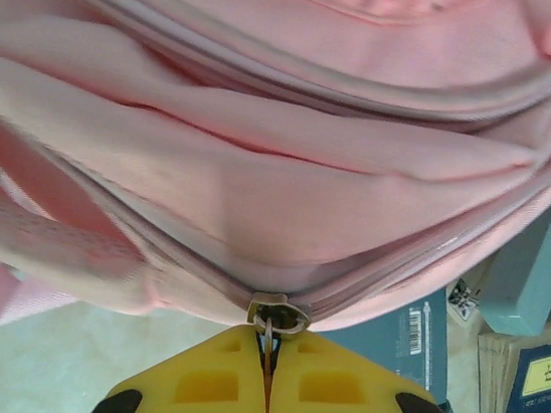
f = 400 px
Prompt: Judging from the image, how far is pixel <295, 255> from the metal zip slider @ <277, 315> in cm? Number only.
Response: 1.7

Prompt: I'd like the distance from the camera to pixel <243, 200>. Give it in cm. Number only.
Response: 9.9

Prompt: How much further from the lens than the metal zip slider @ <277, 315> is pixel <535, 381> in cm? Number only.
Response: 22.6

